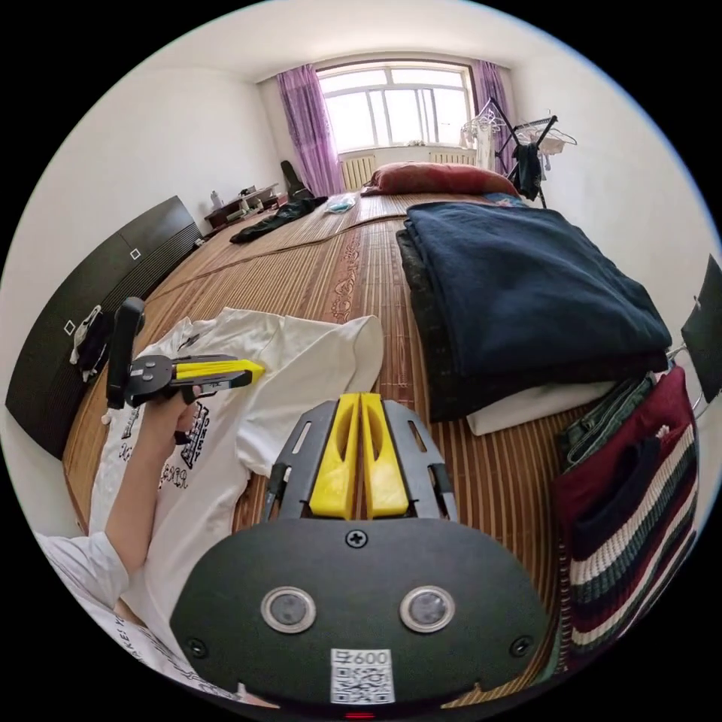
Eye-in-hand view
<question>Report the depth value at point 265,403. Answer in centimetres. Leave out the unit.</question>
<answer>27.9</answer>
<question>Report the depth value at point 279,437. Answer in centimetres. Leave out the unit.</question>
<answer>24.4</answer>
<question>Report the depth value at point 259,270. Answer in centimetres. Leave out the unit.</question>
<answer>53.9</answer>
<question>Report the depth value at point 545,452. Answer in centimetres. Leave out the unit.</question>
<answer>17.8</answer>
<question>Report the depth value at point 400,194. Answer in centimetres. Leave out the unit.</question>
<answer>76.2</answer>
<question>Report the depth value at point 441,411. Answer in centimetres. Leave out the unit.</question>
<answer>19.2</answer>
